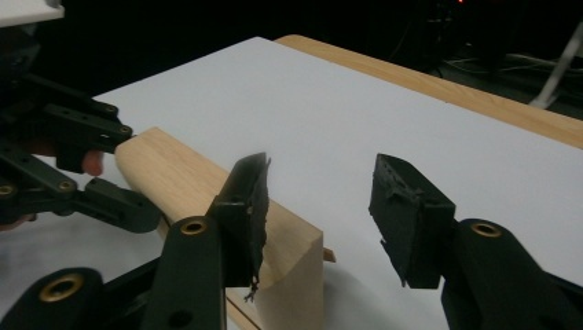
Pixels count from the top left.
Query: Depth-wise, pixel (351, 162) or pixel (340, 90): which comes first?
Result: pixel (351, 162)
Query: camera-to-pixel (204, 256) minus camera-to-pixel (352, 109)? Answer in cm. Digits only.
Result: -32.9
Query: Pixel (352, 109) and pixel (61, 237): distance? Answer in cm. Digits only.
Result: 34.1
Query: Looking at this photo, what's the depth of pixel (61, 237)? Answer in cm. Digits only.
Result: 26.7
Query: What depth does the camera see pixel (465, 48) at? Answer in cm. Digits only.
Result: 185.9
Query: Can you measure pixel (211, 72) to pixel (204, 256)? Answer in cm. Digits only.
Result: 49.0
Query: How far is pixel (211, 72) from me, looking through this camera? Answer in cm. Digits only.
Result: 50.2
